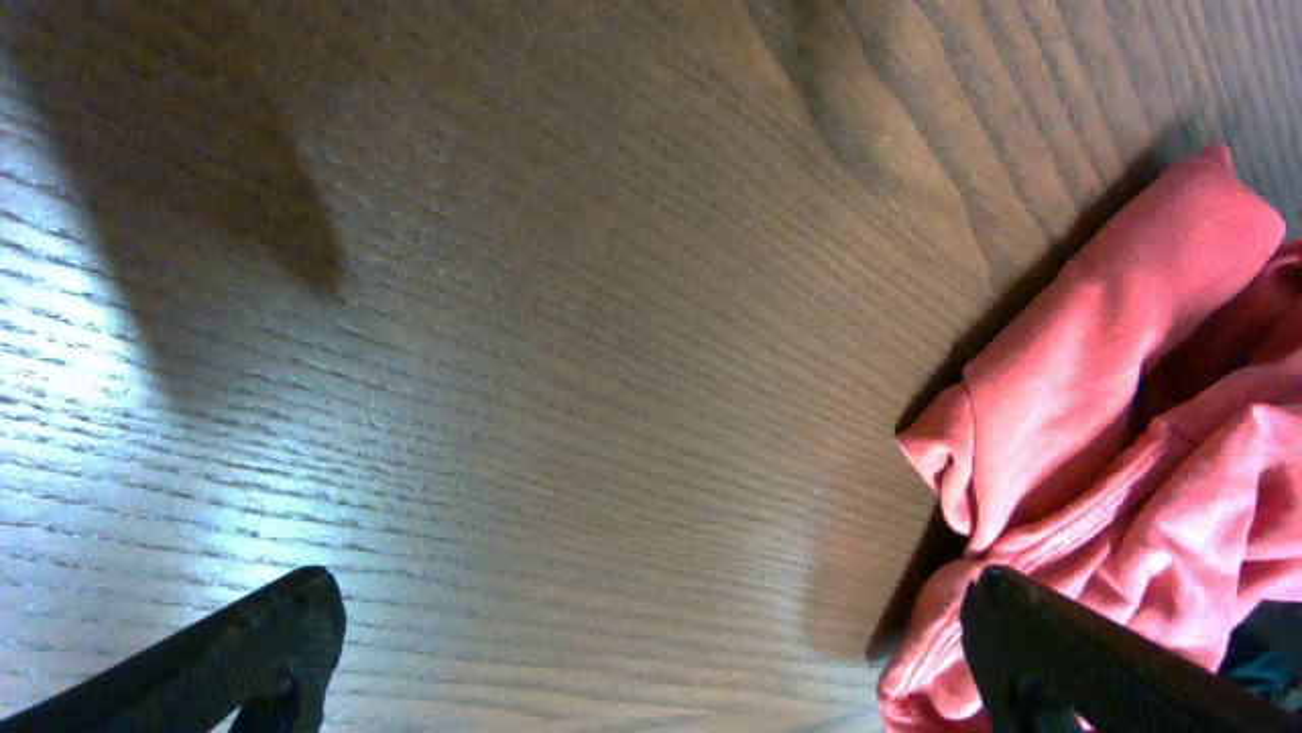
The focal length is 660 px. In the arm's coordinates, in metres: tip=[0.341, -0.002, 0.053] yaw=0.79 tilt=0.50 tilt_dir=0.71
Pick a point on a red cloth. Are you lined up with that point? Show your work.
Red cloth: at (1105, 455)
Spot straight below the gripper: (510, 393)
Offset right in the image ≈ 0.189 m
Offset up in the image ≈ -0.055 m
Image right, in the arm's axes = (cos(yaw), sin(yaw)) = (cos(0.79), sin(0.79)) = (0.704, 0.710)
Image up, in the arm's axes = (-sin(yaw), cos(yaw)) = (-0.710, 0.704)
Move = offset right × image right + offset up × image up = 0.189 × (0.704, 0.710) + (-0.055) × (-0.710, 0.704) = (0.172, 0.095) m
New position = tip + move = (0.341, -0.002) + (0.172, 0.095) = (0.513, 0.093) m
Length of the move = √(0.172² + 0.095²) = 0.196 m
Lined up (within 0.02 m)? 0.196 ≥ 0.02, so no
